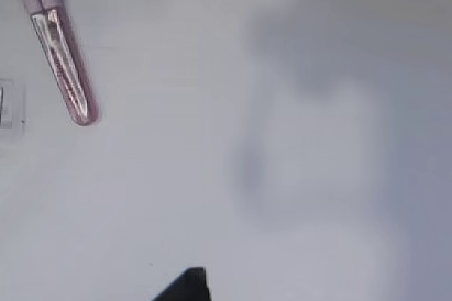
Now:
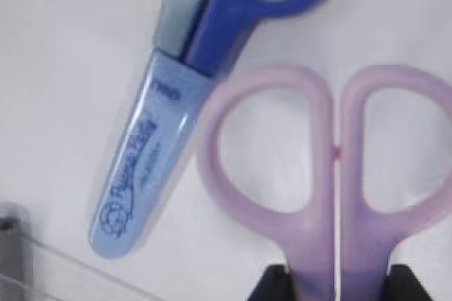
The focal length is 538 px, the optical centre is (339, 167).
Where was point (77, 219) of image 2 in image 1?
out of view
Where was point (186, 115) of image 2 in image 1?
out of view
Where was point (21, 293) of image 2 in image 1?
out of view
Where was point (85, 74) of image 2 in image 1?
out of view
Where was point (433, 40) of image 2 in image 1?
out of view
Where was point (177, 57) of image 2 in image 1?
out of view
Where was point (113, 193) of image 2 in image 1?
out of view
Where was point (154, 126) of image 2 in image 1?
out of view
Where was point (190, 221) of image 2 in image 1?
out of view
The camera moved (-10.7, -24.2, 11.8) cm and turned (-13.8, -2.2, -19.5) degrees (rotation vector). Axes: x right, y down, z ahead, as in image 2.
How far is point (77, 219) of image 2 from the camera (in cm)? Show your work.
In image 1: out of view, so can't triangulate
Depth by eye ≈ 17.5 cm
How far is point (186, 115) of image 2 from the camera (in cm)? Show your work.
In image 1: out of view, so can't triangulate
Depth by eye ≈ 15.1 cm
